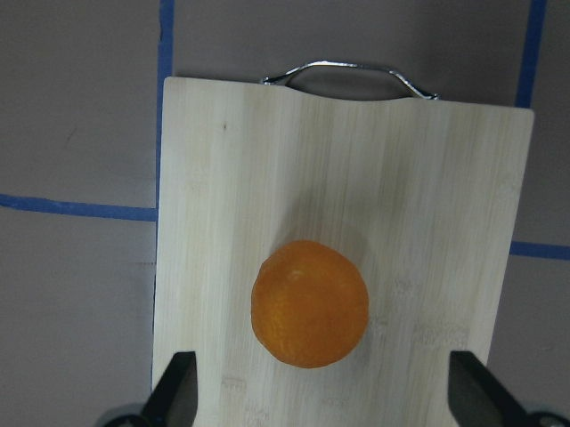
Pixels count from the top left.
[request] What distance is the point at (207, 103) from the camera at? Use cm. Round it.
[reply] 28
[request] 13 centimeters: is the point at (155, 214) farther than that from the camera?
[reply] Yes.
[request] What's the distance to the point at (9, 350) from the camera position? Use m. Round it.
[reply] 0.33
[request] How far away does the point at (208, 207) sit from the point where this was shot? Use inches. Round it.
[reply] 11
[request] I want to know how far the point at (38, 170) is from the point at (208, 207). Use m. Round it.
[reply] 0.13
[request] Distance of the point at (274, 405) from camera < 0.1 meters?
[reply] No.
